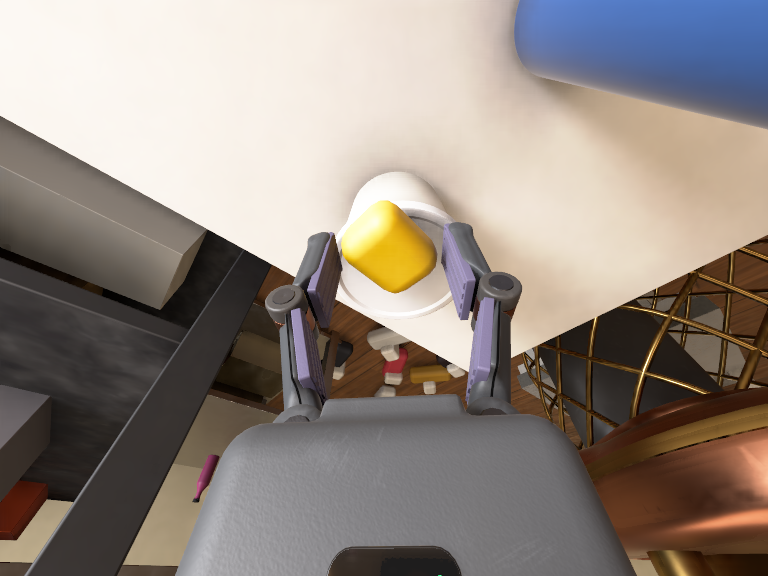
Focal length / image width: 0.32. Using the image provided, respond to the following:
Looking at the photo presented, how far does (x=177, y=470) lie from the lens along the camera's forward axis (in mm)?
1799

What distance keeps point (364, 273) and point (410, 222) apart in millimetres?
34

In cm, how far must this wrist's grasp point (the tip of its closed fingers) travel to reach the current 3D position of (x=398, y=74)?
12.8

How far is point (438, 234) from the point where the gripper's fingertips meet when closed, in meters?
0.043

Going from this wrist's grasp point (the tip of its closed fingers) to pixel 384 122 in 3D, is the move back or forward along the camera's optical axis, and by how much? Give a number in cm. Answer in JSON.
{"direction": "forward", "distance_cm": 5.4}

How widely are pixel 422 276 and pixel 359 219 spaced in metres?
0.042

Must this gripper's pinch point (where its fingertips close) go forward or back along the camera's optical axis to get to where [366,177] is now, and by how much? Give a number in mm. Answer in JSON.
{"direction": "forward", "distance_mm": 80}

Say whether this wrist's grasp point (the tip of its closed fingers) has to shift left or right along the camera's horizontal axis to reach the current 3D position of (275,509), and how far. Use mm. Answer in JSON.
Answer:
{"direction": "left", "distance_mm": 21}

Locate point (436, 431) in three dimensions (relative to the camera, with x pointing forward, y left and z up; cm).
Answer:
(5.2, -1.0, -2.8)

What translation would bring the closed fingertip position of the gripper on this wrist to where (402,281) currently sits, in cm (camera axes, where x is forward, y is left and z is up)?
(0.0, -0.6, -1.0)

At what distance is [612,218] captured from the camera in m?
0.240

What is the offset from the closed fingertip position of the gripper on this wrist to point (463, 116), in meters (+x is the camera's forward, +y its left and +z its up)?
(0.052, -0.052, 0.106)

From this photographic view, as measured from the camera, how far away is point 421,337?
0.357m

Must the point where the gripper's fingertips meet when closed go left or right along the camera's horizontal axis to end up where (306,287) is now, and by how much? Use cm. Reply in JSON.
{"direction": "left", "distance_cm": 3.6}

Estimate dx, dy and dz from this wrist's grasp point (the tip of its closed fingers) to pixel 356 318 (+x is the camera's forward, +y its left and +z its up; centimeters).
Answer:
(134.5, 15.4, -18.1)

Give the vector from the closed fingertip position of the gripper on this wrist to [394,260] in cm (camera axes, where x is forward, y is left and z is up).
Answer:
(-0.8, -0.2, -0.1)

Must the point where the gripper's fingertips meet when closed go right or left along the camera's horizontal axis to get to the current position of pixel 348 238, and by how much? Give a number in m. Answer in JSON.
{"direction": "left", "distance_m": 0.020}

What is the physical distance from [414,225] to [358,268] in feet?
0.112

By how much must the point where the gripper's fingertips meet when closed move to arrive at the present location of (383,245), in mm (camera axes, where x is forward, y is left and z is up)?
(-14, 4, 6)

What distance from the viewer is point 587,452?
38.7 cm
